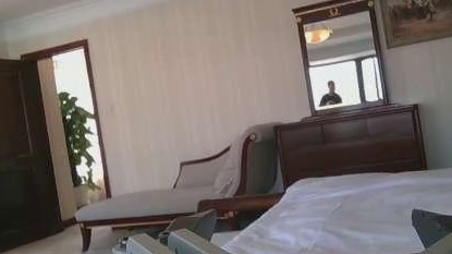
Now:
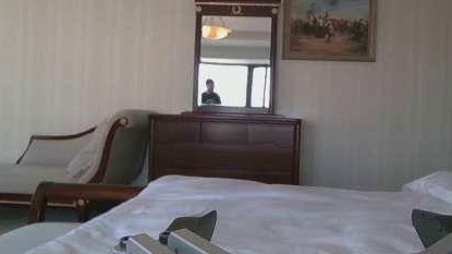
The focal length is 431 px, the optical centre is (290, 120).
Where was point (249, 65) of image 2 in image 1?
[356, 59]
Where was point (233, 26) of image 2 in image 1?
[334, 27]
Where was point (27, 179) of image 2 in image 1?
[186, 200]
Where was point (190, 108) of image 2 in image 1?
[309, 113]
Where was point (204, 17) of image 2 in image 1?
[305, 26]
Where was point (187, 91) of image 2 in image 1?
[303, 97]
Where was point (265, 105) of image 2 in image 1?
[379, 96]
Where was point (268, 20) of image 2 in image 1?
[366, 13]
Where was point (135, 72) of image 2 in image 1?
[254, 90]
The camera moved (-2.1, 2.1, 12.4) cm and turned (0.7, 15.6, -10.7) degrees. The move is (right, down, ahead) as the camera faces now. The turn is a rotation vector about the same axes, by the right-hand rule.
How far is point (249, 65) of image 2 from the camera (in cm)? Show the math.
In image 1: (356, 59)
Lens distortion: small
With the camera's turn undone = (356, 59) rotated by (-0.7, -15.6, 10.7) degrees = (248, 67)
Parallax in y = 67 − 65 = 2 px, too small to triangulate
Estimated depth ≈ 365.3 cm
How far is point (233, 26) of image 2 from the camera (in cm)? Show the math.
In image 1: (334, 27)
Lens distortion: small
With the camera's turn undone = (334, 27) rotated by (-0.7, -15.6, 10.7) degrees = (233, 31)
Parallax in y = 31 − 26 = 5 px, too small to triangulate
Estimated depth ≈ 364.4 cm
